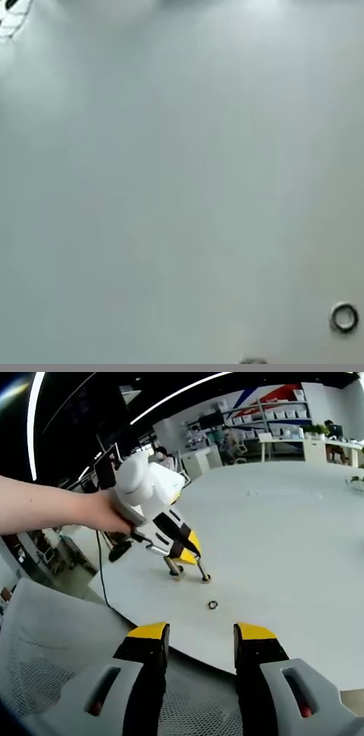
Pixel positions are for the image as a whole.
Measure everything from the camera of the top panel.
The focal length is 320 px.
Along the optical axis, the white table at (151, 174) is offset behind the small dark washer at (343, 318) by 0.095 m.
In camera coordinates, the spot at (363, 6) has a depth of 0.279 m.
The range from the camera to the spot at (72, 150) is 0.302 m.
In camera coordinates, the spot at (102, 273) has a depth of 0.229 m.
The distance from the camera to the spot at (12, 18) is 0.644 m.
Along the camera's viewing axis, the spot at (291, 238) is 0.193 m out.
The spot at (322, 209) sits 0.194 m from the camera.
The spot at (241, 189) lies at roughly 0.221 m from the camera.
